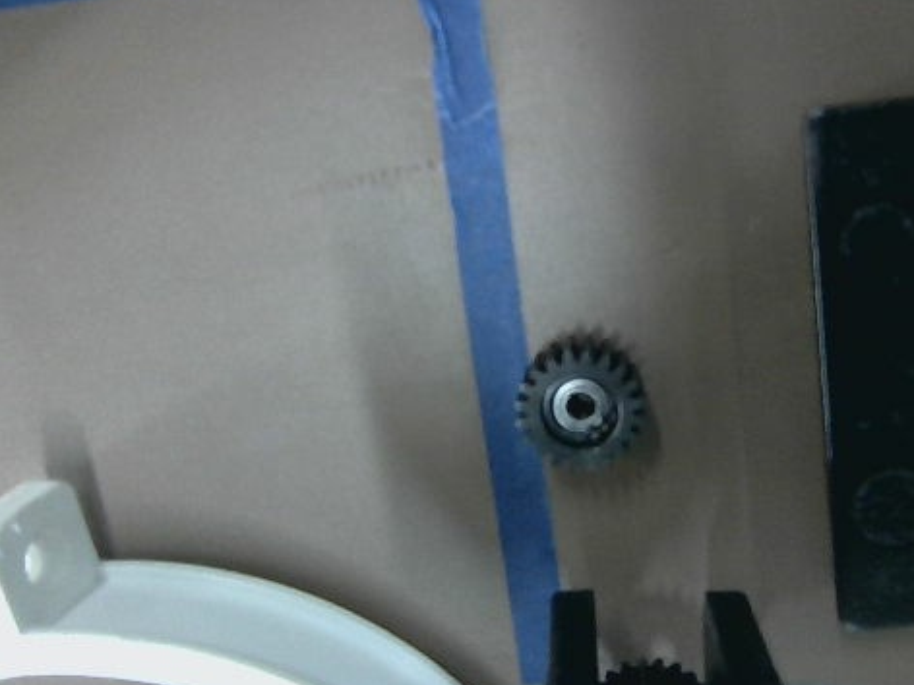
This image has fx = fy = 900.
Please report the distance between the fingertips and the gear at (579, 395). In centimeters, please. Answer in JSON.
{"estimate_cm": 4.8}
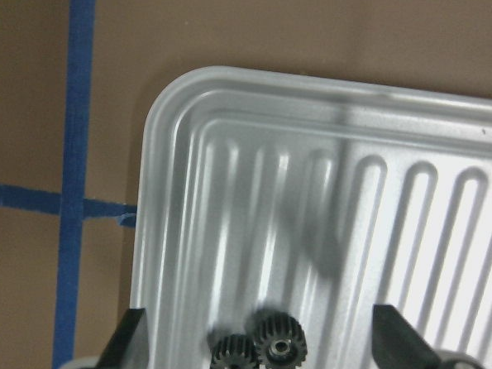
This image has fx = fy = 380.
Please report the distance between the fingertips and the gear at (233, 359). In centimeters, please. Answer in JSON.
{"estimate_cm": 2.2}
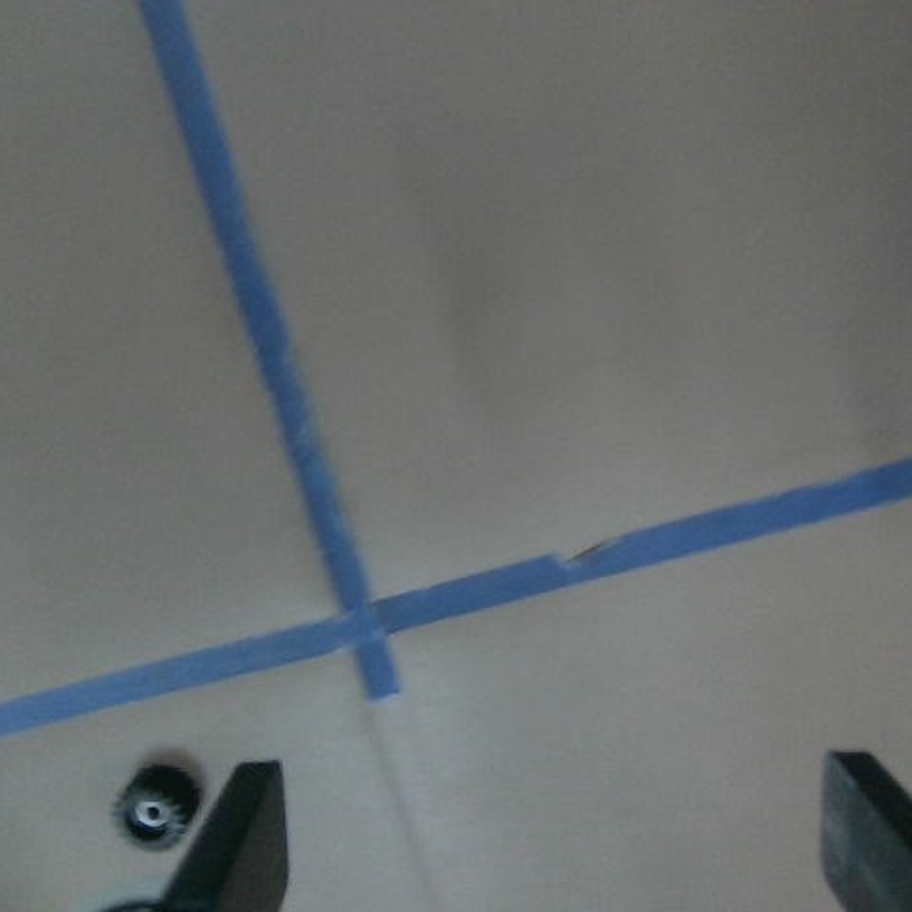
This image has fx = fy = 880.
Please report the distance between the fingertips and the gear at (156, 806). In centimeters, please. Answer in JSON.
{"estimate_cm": 14.3}
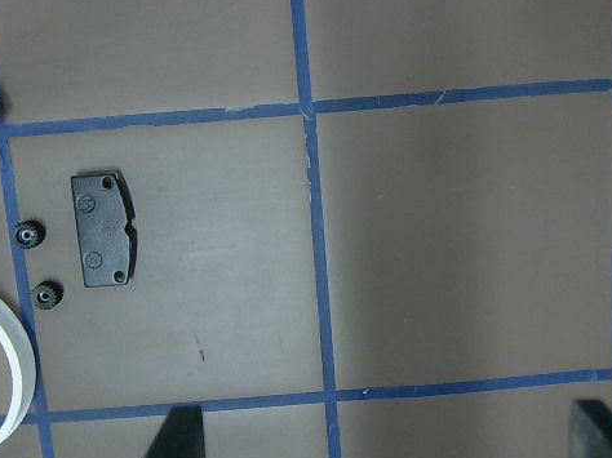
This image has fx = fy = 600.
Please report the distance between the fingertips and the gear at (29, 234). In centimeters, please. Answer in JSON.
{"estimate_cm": 40.5}
